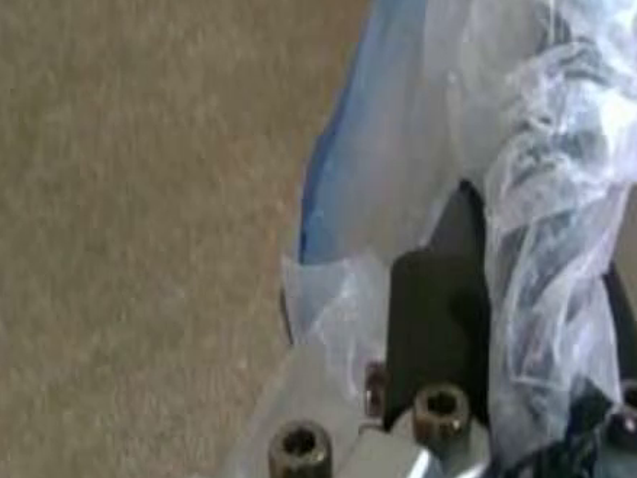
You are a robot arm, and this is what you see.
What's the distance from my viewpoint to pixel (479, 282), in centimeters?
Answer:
The camera is 11.5 centimeters from pixel (479, 282).
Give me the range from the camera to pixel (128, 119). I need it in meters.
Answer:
The depth is 0.525 meters.
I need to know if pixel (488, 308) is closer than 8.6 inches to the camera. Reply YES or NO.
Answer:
YES
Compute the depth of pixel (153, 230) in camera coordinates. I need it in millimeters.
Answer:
I'd estimate 501 millimeters.
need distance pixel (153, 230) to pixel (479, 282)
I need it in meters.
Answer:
Roughly 0.409 meters in a straight line.
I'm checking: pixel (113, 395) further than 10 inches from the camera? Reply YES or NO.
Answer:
YES
